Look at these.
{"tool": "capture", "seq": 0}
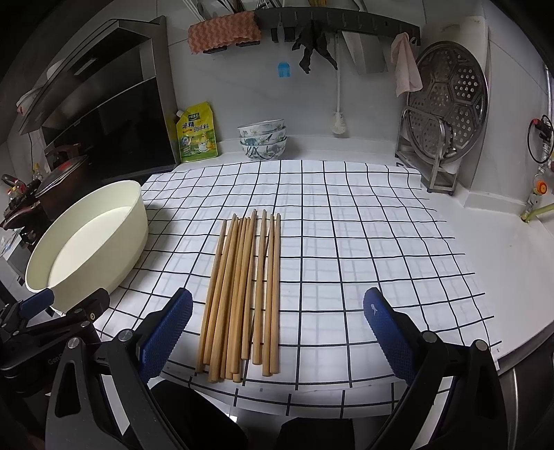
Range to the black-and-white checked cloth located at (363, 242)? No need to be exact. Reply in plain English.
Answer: 28 cm from the camera.
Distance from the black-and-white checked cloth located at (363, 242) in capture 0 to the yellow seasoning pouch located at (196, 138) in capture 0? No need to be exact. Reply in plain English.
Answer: Around 55 cm.
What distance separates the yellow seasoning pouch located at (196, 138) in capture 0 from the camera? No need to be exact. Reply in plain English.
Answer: 56 cm from the camera.
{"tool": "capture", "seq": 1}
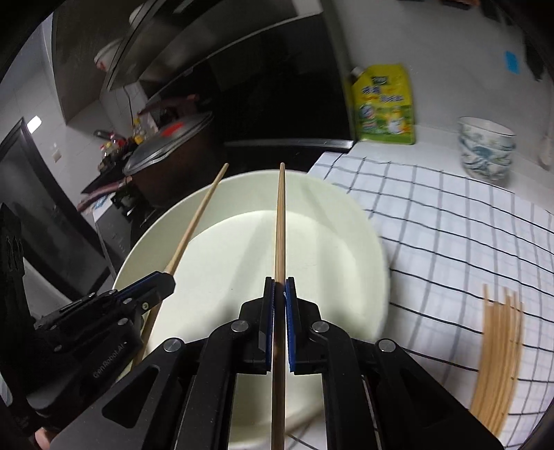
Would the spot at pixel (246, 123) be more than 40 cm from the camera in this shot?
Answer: Yes
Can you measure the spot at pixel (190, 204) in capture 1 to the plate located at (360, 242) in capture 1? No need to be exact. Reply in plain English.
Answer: roughly 23 cm
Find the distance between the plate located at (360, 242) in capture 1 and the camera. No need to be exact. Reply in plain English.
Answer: Close to 18 cm.
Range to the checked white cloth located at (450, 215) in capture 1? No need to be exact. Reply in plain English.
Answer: 22 cm.
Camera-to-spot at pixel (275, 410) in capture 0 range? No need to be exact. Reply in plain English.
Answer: Around 14 cm.
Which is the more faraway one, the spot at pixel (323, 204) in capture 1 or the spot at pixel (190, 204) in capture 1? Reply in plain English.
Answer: That would be the spot at pixel (190, 204) in capture 1.
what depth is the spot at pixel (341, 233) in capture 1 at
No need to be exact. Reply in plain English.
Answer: Maybe 22 cm.
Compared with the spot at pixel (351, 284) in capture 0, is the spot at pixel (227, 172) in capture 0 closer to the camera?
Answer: No
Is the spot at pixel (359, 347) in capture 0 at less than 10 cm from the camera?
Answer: No
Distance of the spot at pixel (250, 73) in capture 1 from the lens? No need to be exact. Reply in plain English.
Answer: Estimated at 39 cm.
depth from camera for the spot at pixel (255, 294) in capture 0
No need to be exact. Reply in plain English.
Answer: 24 cm, roughly.
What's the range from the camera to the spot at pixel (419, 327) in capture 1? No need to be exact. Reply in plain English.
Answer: Around 16 cm.
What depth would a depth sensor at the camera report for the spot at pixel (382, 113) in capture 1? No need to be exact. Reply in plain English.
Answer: Somewhere near 35 cm.
